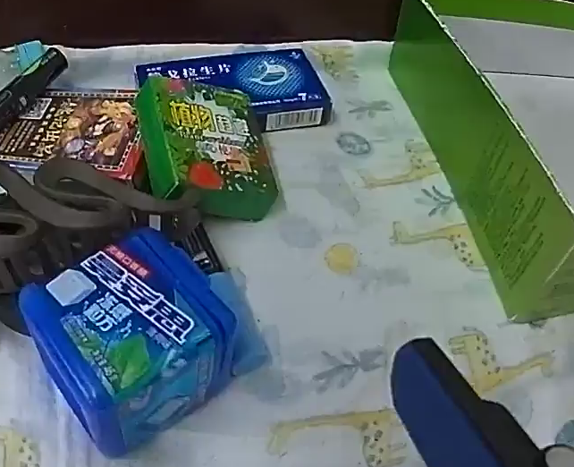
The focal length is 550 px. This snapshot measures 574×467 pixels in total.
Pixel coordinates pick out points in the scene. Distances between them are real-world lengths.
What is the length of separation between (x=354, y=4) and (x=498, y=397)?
243 millimetres

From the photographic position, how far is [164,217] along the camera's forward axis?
0.20 m

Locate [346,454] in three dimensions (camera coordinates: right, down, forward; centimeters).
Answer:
(2.5, 8.2, 19.4)

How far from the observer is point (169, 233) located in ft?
0.65

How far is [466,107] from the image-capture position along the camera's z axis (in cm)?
26.8

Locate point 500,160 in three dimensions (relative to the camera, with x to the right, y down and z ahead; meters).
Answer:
(0.101, -0.032, 0.244)

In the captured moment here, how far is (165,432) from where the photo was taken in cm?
18.8

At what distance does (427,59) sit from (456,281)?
0.425ft

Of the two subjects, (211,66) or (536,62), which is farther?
(536,62)

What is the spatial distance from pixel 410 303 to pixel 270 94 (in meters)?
0.14

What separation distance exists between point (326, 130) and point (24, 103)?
0.551 ft

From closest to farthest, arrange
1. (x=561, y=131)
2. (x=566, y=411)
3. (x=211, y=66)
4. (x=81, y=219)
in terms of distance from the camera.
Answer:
(x=81, y=219), (x=566, y=411), (x=211, y=66), (x=561, y=131)

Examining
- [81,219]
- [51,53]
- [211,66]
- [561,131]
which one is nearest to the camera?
[81,219]

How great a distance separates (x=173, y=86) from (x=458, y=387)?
0.19m

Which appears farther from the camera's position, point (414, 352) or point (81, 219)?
point (81, 219)

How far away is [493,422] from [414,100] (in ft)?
0.90

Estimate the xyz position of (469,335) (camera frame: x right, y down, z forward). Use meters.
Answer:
(0.083, 0.046, 0.236)

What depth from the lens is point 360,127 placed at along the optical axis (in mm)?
318

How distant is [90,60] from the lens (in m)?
0.30

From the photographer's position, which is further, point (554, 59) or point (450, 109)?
point (554, 59)

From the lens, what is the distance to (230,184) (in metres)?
0.24

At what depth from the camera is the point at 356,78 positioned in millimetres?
348

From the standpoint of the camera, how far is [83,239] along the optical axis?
18.4cm
